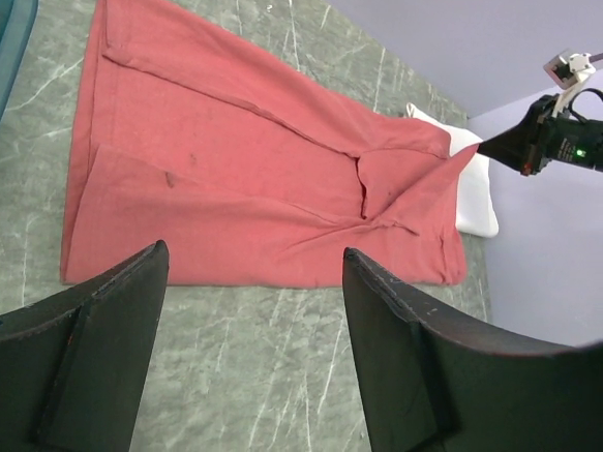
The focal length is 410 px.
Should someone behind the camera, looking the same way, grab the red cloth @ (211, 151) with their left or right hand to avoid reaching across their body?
left
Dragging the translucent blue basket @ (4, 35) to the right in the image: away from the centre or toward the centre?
toward the centre
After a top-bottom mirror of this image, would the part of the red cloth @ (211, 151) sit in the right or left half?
left
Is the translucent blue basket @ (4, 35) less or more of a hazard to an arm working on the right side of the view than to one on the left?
less
